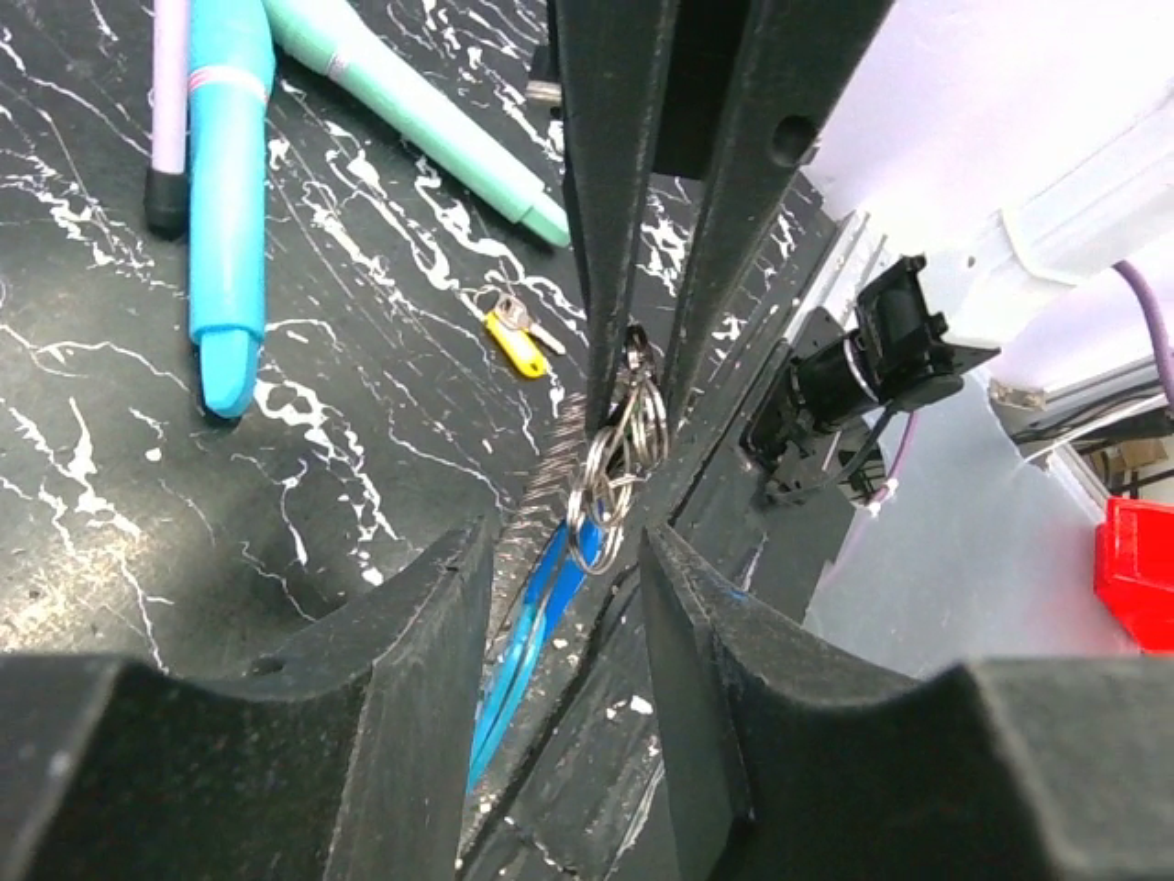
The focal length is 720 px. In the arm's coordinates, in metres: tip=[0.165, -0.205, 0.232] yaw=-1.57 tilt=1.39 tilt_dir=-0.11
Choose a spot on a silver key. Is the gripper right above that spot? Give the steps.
Silver key: pixel (510, 311)
Where the gripper would land: (302, 680)
Error right in the image ≈ 0.083 m
Error up in the image ≈ 0.226 m
Image right, in the arm's axes = (cos(yaw), sin(yaw)) = (cos(-1.57), sin(-1.57)) = (0.001, -1.000)
Image up, in the arm's axes = (-sin(yaw), cos(yaw)) = (1.000, 0.001)
Move = error right · image right + error up · image up = 0.083 · (0.001, -1.000) + 0.226 · (1.000, 0.001) = (0.226, -0.083) m
Target = tip + move = (0.165, -0.205) + (0.226, -0.083) = (0.391, -0.288) m
Length of the move = √(0.226² + (-0.083)²) = 0.241 m
Lined up (within 0.02 m)? 0.241 ≥ 0.02, so no
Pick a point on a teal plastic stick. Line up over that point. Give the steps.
Teal plastic stick: pixel (323, 35)
Where the gripper would land: (302, 680)
Error right in the image ≈ -0.062 m (measured in the arm's xy plane; from this camera angle, the point appears right of the landing spot)
Error up in the image ≈ 0.336 m
Image right, in the arm's axes = (cos(yaw), sin(yaw)) = (cos(-1.57), sin(-1.57)) = (0.001, -1.000)
Image up, in the arm's axes = (-sin(yaw), cos(yaw)) = (1.000, 0.001)
Move = error right · image right + error up · image up = -0.062 · (0.001, -1.000) + 0.336 · (1.000, 0.001) = (0.336, 0.062) m
Target = tip + move = (0.165, -0.205) + (0.336, 0.062) = (0.501, -0.143) m
Length of the move = √(0.336² + 0.062²) = 0.342 m
Lined up before the move (within 0.02 m)? 0.342 ≥ 0.02, so no
